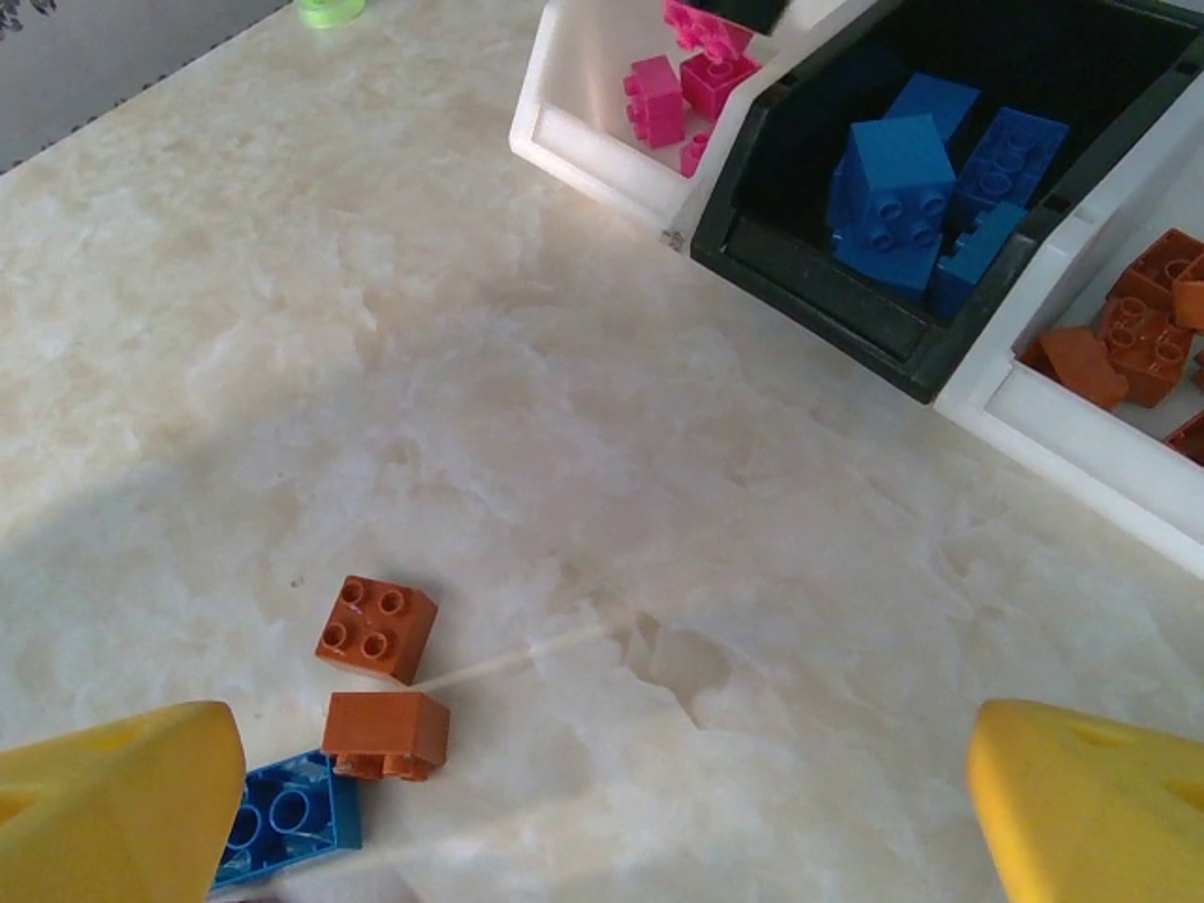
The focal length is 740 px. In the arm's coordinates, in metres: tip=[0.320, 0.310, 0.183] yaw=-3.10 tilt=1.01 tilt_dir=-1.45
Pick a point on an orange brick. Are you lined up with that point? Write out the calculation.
Orange brick: at (379, 629)
Where the gripper would land if it went straight down: (675, 844)
Offset right in the image ≈ -0.100 m
Offset up in the image ≈ 0.069 m
Image right, in the arm's axes = (cos(yaw), sin(yaw)) = (cos(-3.10), sin(-3.10)) = (-0.999, -0.042)
Image up, in the arm's axes = (-sin(yaw), cos(yaw)) = (0.042, -0.999)
Move = offset right × image right + offset up × image up = -0.100 × (-0.999, -0.042) + 0.069 × (0.042, -0.999) = (0.103, -0.065) m
Goal = tip + move = (0.320, 0.310) + (0.103, -0.065) = (0.423, 0.245) m
Length of the move = √(0.103² + (-0.065)²) = 0.122 m
Lined up (within 0.02 m)? 0.122 ≥ 0.02, so no
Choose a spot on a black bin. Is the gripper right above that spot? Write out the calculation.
Black bin: at (1101, 66)
Where the gripper would land if it went straight down: (675, 844)
Offset right in the image ≈ 0.198 m
Offset up in the image ≈ 0.280 m
Image right, in the arm's axes = (cos(yaw), sin(yaw)) = (cos(-3.10), sin(-3.10)) = (-0.999, -0.042)
Image up, in the arm's axes = (-sin(yaw), cos(yaw)) = (0.042, -0.999)
Move = offset right × image right + offset up × image up = 0.198 × (-0.999, -0.042) + 0.280 × (0.042, -0.999) = (-0.186, -0.288) m
Goal = tip + move = (0.320, 0.310) + (-0.186, -0.288) = (0.134, 0.022) m
Length of the move = √((-0.186)² + (-0.288)²) = 0.343 m
Lined up (within 0.02 m)? 0.343 ≥ 0.02, so no
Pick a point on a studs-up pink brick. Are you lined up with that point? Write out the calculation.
Studs-up pink brick: at (653, 89)
Where the gripper would land if it went straight down: (675, 844)
Offset right in the image ≈ 0.012 m (measured in the arm's xy plane; from this camera angle, the point appears left of the landing spot)
Offset up in the image ≈ 0.336 m
Image right, in the arm's axes = (cos(yaw), sin(yaw)) = (cos(-3.10), sin(-3.10)) = (-0.999, -0.042)
Image up, in the arm's axes = (-sin(yaw), cos(yaw)) = (0.042, -0.999)
Move = offset right × image right + offset up × image up = 0.012 × (-0.999, -0.042) + 0.336 × (0.042, -0.999) = (0.002, -0.336) m
Goal = tip + move = (0.320, 0.310) + (0.002, -0.336) = (0.322, -0.026) m
Length of the move = √(0.002² + (-0.336)²) = 0.336 m
Lined up (within 0.02 m)? 0.336 ≥ 0.02, so no
